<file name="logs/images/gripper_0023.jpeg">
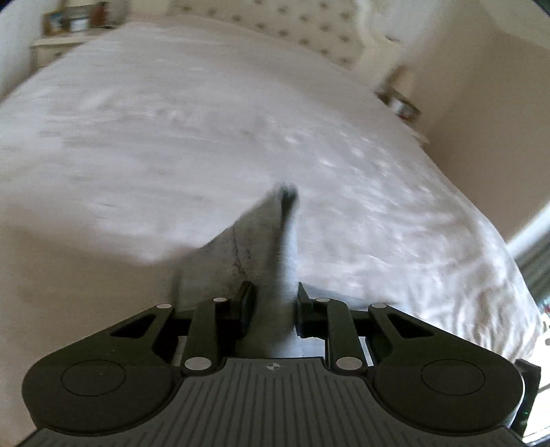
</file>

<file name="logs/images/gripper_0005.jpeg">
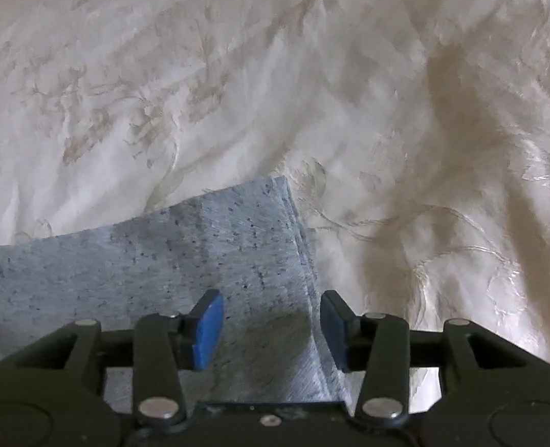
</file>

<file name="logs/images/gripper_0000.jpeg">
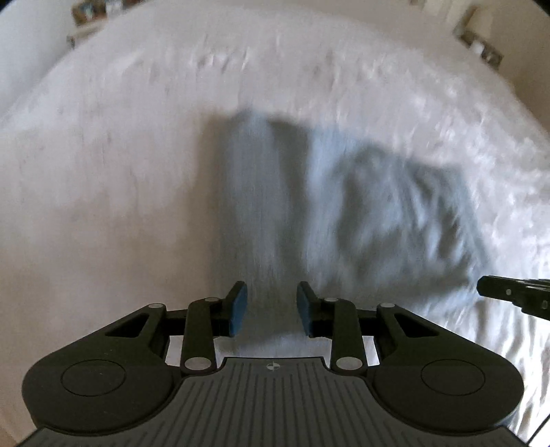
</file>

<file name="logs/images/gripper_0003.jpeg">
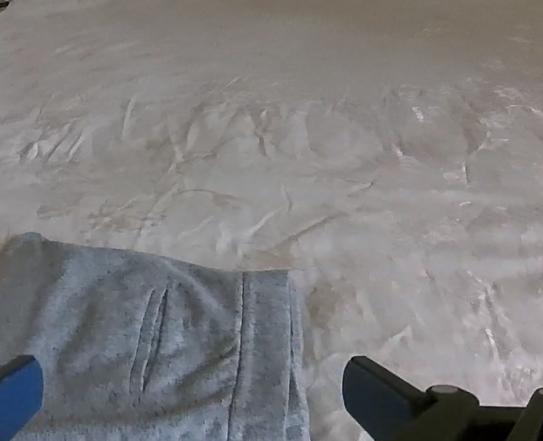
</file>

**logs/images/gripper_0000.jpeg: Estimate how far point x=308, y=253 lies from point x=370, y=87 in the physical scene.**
Around 363 mm

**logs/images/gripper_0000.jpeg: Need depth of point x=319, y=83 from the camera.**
Around 371 mm

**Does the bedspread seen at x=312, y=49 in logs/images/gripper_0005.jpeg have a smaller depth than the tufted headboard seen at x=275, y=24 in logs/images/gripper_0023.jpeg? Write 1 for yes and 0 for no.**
1

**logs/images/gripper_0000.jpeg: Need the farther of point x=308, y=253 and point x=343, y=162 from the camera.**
Point x=343, y=162

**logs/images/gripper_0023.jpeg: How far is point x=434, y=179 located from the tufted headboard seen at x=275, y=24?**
Around 1374 mm

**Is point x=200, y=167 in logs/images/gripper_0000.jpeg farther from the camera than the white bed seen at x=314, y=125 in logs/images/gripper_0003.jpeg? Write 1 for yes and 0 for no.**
0

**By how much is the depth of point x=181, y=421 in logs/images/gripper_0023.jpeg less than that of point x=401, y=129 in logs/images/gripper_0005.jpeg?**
148 mm

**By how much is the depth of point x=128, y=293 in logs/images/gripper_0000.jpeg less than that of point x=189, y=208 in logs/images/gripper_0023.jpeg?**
171 mm

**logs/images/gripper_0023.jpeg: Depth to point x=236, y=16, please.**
Around 1198 mm

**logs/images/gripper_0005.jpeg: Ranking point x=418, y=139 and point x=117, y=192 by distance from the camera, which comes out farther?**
Point x=117, y=192

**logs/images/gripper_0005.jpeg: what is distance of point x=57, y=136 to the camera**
Around 279 mm

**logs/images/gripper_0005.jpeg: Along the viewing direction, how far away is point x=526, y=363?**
Around 66 mm

